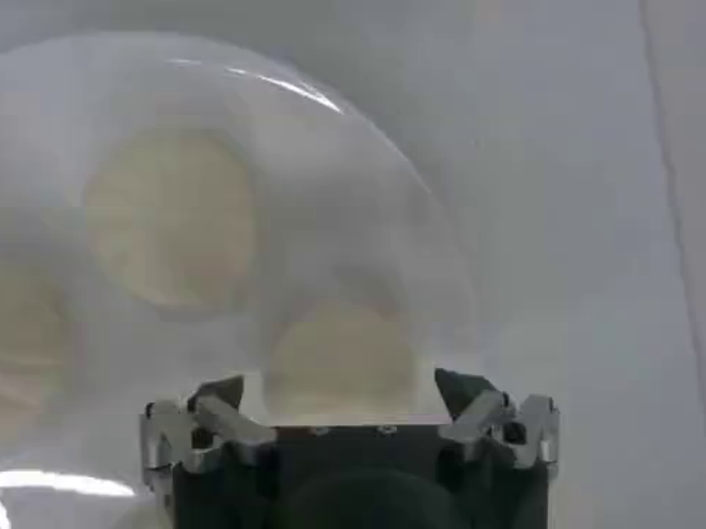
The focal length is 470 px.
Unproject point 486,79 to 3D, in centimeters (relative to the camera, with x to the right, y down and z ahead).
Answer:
(8.3, -11.5, 29.9)

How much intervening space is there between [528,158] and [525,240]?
52 mm

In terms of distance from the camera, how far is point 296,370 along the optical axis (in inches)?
9.68

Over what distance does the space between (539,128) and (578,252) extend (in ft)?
0.274

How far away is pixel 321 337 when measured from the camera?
0.824ft

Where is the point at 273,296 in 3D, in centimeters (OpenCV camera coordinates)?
(-4.2, 1.7, 24.4)

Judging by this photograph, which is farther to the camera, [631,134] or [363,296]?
[631,134]

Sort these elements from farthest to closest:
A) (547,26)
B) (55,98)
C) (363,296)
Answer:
(547,26) > (363,296) > (55,98)

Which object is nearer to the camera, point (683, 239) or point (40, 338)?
point (40, 338)

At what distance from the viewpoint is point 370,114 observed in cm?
27.2

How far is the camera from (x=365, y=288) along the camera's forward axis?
0.854 feet

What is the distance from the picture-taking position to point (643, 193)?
334 millimetres

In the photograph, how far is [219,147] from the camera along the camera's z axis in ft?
0.765

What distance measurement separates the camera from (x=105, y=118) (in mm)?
211

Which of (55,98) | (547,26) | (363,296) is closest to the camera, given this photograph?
(55,98)

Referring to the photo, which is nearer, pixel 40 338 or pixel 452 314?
pixel 40 338

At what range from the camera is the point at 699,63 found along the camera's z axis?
353mm

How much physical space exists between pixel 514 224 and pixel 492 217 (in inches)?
0.62

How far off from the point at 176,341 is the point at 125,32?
0.159 metres

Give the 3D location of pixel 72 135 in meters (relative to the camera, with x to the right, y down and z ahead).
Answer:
(-0.130, -0.059, 0.207)

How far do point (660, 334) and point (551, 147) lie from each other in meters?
0.149

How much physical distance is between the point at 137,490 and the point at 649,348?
327 mm

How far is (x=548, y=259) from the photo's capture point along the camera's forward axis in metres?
0.305
